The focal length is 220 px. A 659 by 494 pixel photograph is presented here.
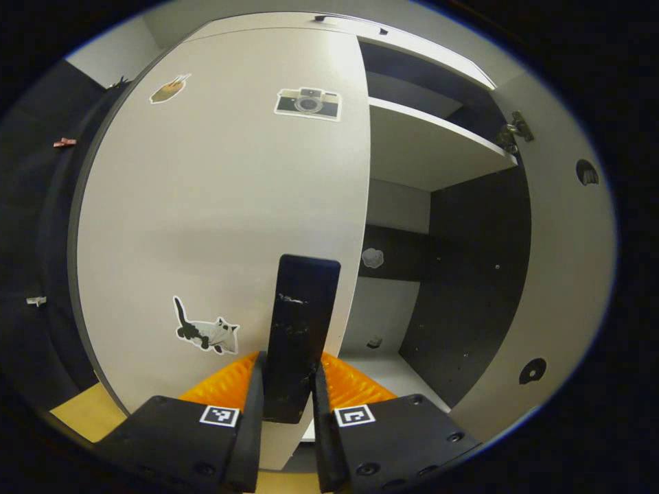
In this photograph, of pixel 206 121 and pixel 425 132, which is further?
pixel 425 132

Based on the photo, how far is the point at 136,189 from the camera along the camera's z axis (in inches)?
4.61

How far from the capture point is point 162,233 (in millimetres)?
124

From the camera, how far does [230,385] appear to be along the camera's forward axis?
8.4cm

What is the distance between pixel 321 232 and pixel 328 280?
4.7cm

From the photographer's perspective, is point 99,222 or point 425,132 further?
point 425,132

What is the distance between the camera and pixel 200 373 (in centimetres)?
13.3

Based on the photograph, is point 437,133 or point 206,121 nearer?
point 206,121

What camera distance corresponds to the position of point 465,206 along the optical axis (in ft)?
1.120

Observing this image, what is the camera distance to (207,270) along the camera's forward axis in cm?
13.1

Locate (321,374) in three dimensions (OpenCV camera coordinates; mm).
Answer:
(-1, 81, 104)

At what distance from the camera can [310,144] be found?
14.0 centimetres

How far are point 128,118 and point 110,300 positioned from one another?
20.5 cm

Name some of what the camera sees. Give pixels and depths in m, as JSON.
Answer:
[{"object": "upright black handle", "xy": [305, 295], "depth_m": 0.105}, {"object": "white shelf", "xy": [432, 147], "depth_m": 0.252}]

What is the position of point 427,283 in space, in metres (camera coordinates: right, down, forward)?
(0.216, 0.088, 0.441)

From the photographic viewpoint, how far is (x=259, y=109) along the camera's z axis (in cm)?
13.2

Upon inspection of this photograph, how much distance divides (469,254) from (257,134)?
368mm

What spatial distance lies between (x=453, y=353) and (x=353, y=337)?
230mm
